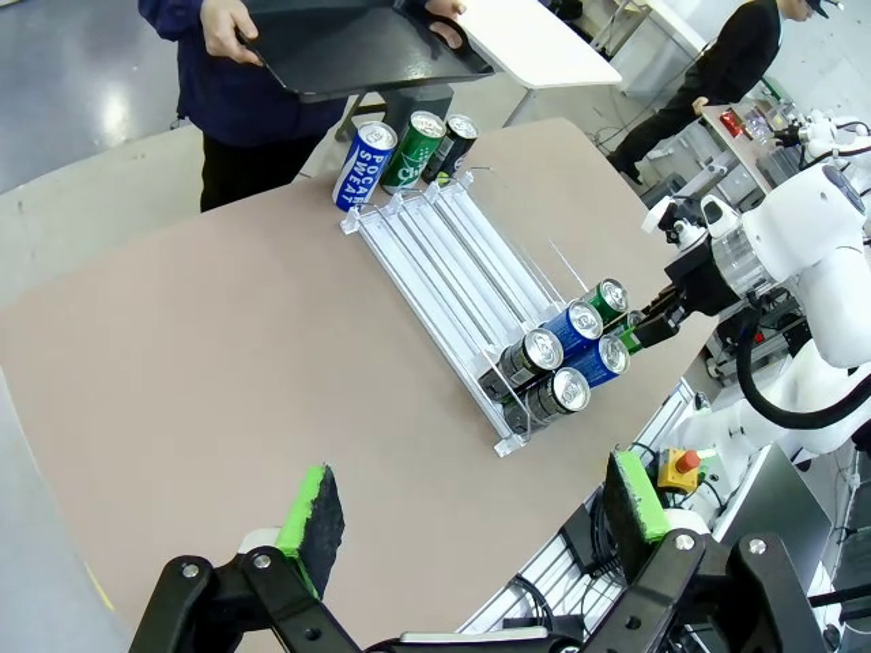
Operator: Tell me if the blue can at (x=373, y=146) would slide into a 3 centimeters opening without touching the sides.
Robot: no
